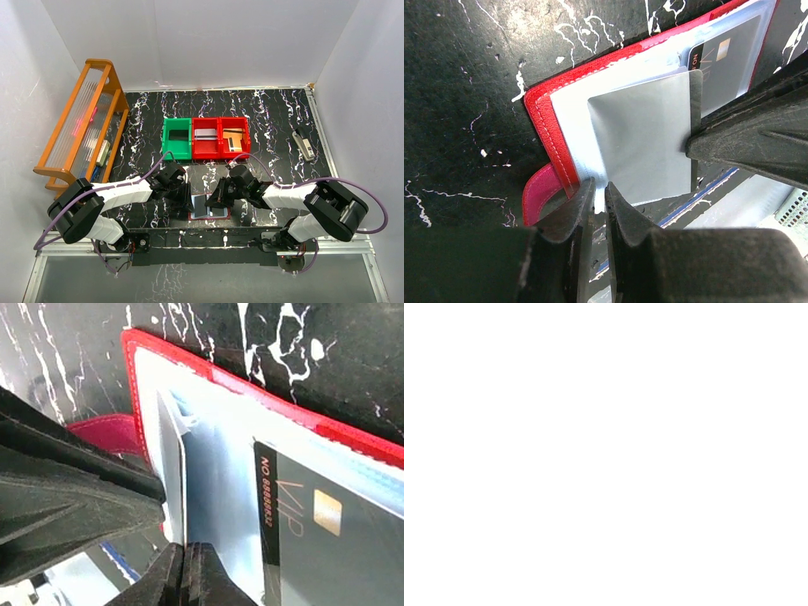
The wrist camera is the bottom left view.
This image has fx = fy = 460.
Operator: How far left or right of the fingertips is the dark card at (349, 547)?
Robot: Right 4.5 centimeters.
